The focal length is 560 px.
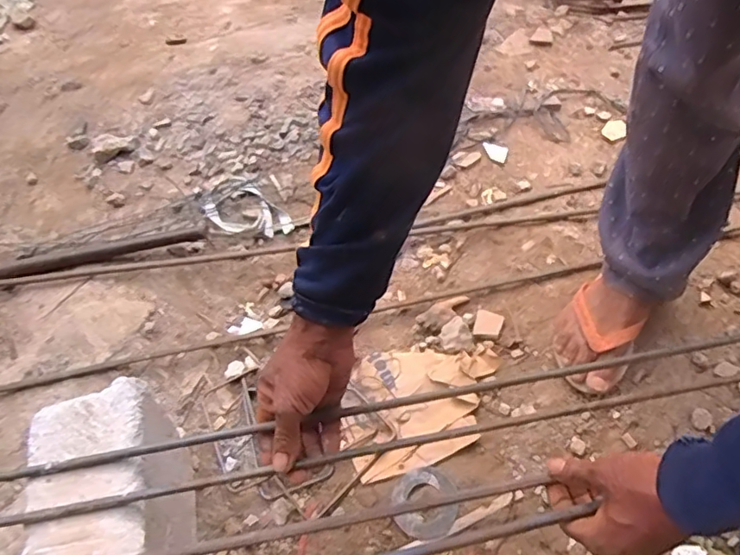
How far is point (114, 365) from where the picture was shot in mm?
762

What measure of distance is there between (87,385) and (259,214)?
13.68 inches

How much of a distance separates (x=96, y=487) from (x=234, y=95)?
0.796m

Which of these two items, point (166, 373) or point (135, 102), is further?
point (135, 102)

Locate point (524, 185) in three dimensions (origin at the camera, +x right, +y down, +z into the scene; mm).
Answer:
(257, -154, 911)

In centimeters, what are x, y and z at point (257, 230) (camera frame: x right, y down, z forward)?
(-17.7, -7.7, 89.4)

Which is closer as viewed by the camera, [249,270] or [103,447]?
[103,447]

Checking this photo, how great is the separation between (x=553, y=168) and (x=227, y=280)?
1.849 ft

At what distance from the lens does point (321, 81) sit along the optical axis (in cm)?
111.8

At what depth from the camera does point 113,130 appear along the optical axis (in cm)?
103.2

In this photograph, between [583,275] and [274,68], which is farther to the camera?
[274,68]

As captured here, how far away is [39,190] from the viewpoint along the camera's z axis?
966 millimetres

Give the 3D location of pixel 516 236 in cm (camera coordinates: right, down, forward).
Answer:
(22.6, -6.3, 84.7)

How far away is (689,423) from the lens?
66.5cm

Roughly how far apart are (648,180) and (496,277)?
27.5cm

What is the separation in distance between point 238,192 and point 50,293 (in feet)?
1.035

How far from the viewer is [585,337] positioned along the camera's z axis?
0.703m

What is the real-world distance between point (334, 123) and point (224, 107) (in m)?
0.784

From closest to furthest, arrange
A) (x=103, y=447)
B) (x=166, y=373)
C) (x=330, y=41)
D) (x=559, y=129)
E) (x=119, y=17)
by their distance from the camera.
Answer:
1. (x=330, y=41)
2. (x=103, y=447)
3. (x=166, y=373)
4. (x=559, y=129)
5. (x=119, y=17)

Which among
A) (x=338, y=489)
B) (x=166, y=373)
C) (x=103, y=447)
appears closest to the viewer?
(x=103, y=447)

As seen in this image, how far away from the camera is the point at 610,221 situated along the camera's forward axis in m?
0.697

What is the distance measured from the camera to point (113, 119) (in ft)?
3.448

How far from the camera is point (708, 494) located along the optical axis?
34.6 centimetres
